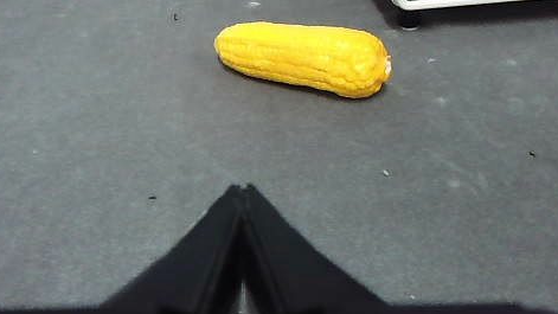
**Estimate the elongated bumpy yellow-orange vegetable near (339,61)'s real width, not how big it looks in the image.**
4.1 cm

